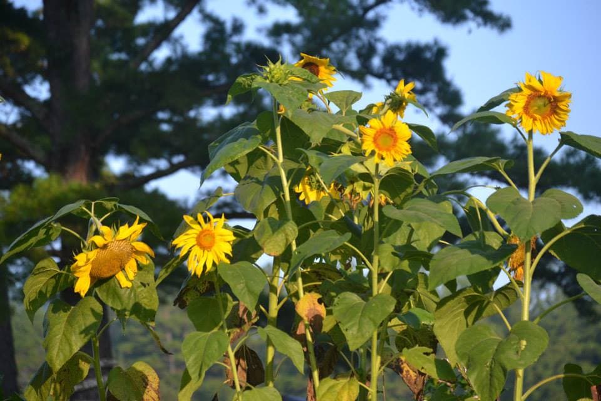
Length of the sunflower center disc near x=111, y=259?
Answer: 0.4 feet
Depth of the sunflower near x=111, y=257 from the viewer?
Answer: 8.4 feet
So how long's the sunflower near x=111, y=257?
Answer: 0.6 feet
